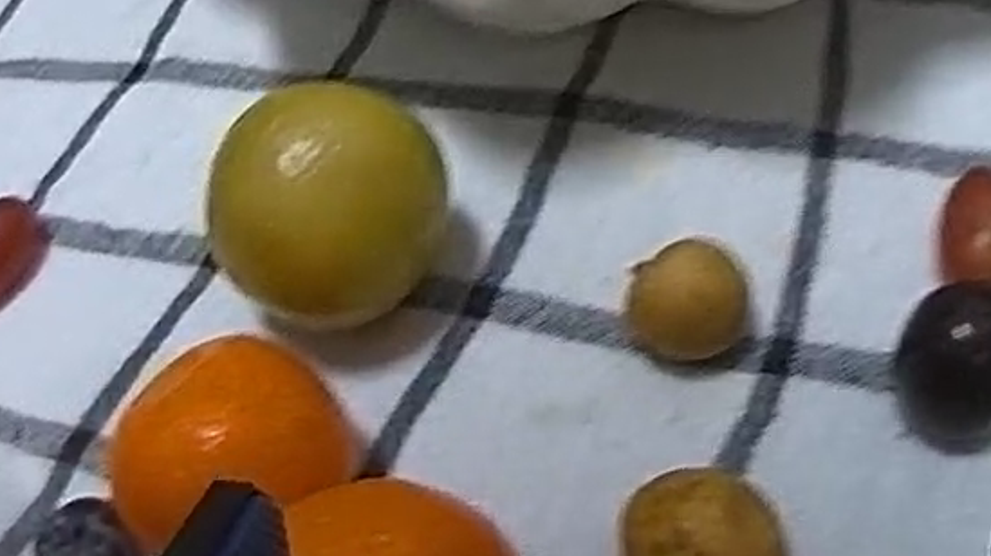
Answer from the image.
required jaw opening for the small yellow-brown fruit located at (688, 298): 2.4 centimetres
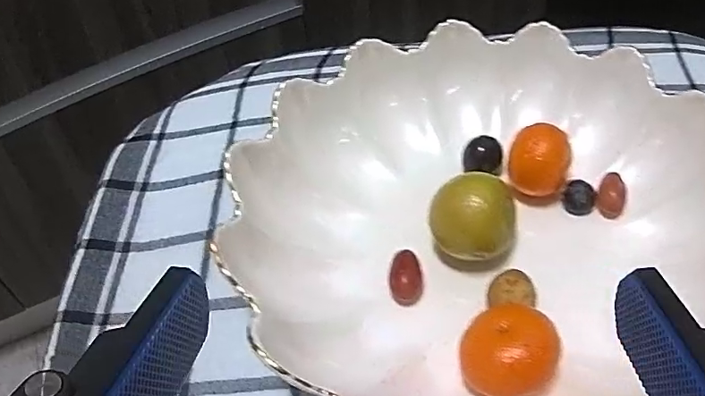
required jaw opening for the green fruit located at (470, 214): 4.5 centimetres
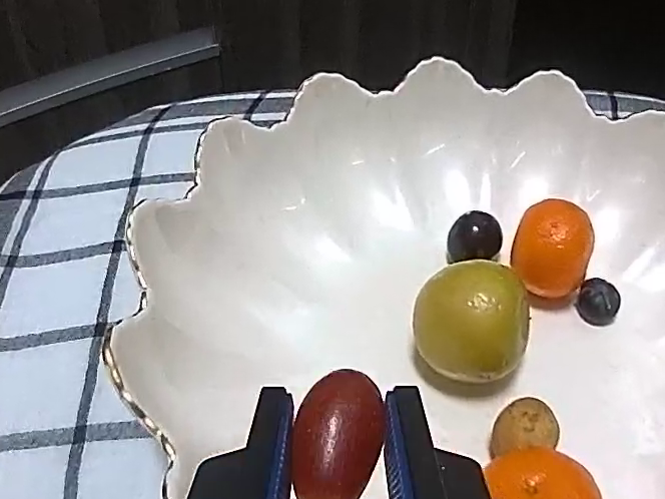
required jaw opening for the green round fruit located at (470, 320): 4.4 centimetres
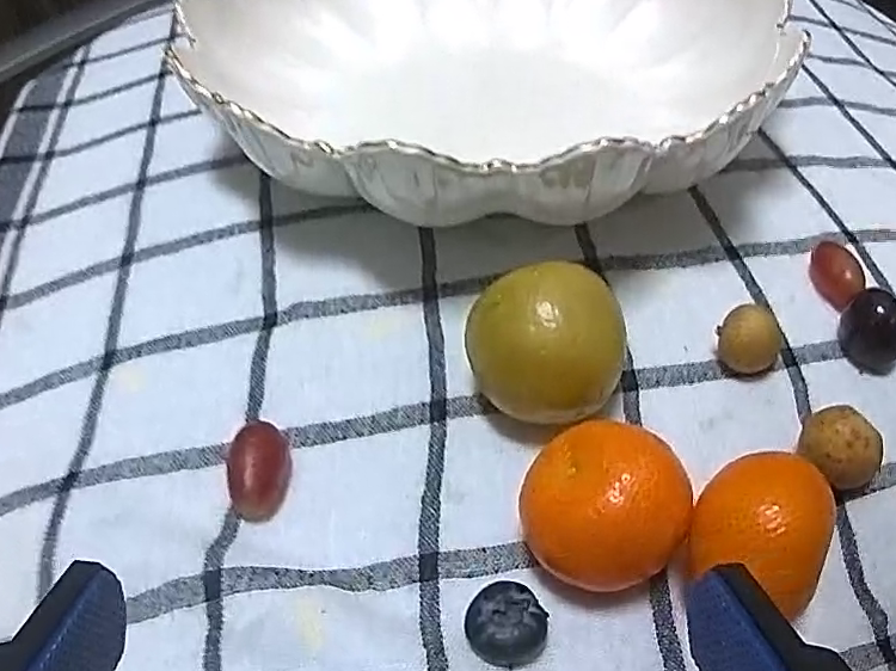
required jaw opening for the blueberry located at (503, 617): 2.1 centimetres
